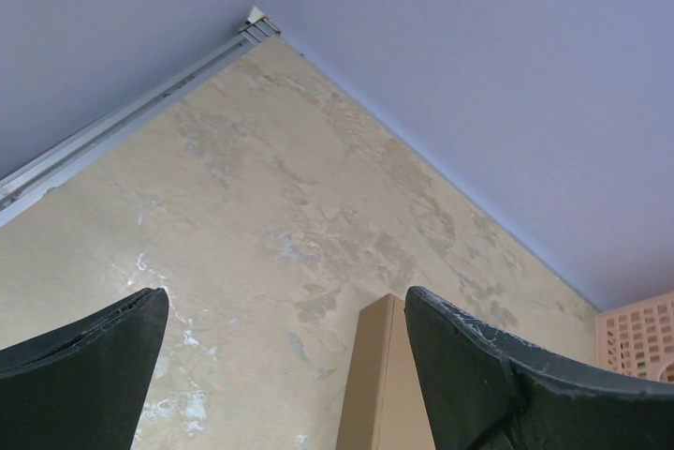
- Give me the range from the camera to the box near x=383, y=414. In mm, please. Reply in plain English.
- The z-distance from the camera to the box is 369 mm.
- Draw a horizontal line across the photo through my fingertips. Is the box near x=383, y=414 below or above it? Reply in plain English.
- In the photo, the box near x=383, y=414 is below the fingertips.
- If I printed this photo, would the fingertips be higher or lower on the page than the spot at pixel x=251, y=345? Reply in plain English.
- The fingertips are higher in the photo.
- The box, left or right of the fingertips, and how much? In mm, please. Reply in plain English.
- The lateral move that lines the hand up with the box is 79 mm to the right.
